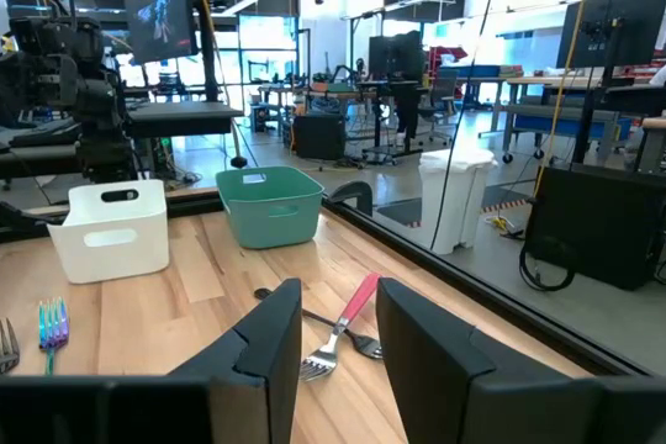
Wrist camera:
the dark fork at (3, 355) lateral side relative to the gripper: left
wrist-cam fingertip alignment to the dark utensil at (366, 345) (mm; count left and down as positive): (-47, +182)
Wrist-cam up/down from the tool axis toward the dark fork at (3, 355): down
the dark utensil at (366, 345) axial distance ahead of gripper (mm): 214
